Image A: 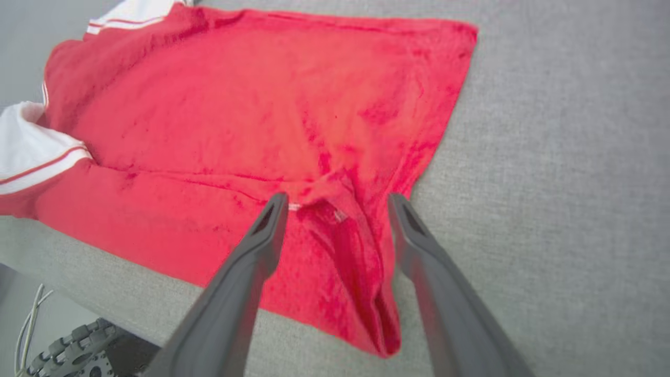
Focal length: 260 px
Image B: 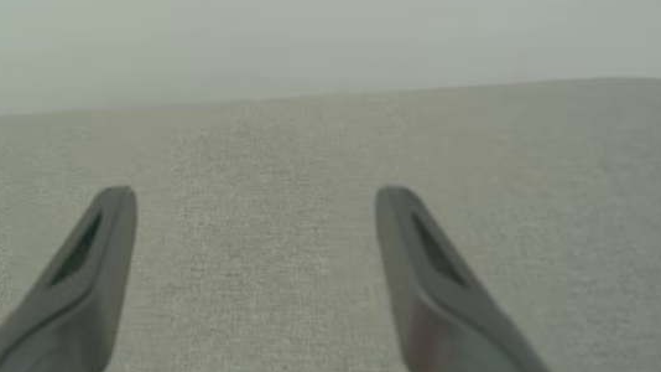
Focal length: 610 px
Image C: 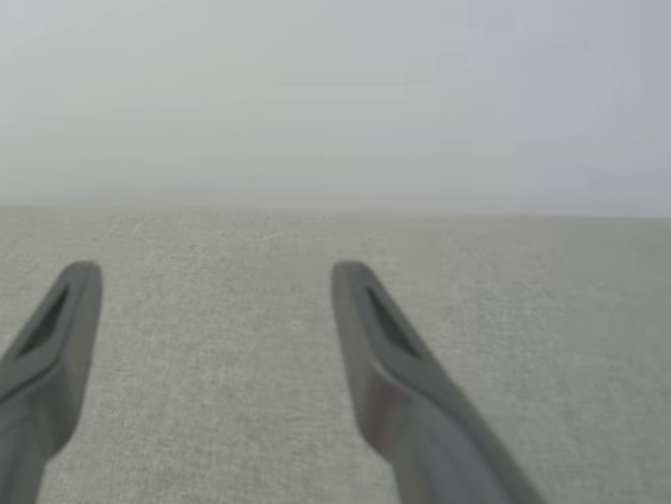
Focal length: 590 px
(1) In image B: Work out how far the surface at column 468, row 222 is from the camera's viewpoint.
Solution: 36.3 cm
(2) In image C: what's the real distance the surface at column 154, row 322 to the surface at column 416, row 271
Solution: 16.2 cm
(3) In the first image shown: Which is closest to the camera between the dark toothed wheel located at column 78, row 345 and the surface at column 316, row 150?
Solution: the surface at column 316, row 150
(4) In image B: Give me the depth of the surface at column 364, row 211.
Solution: 37.4 cm
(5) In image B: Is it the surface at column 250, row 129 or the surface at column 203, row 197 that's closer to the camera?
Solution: the surface at column 203, row 197
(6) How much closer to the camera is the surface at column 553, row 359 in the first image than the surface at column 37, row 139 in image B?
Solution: 34.5 cm
